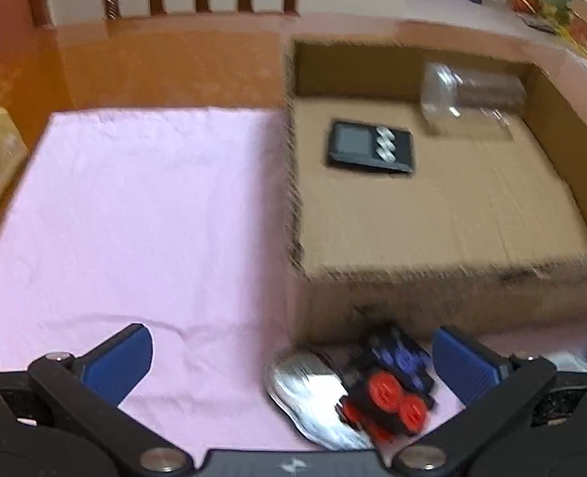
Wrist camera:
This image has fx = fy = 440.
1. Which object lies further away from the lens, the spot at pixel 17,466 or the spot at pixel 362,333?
the spot at pixel 362,333
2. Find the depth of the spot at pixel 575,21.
2.438 m
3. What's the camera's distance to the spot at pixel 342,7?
1.950 m
